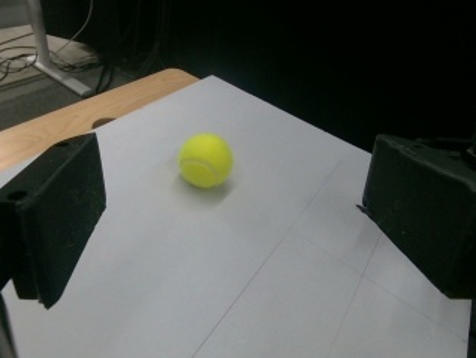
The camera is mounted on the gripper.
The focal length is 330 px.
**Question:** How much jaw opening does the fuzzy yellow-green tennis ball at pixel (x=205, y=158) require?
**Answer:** Approximately 6.4cm.

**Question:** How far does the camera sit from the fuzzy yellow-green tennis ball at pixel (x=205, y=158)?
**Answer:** Approximately 37.3cm.

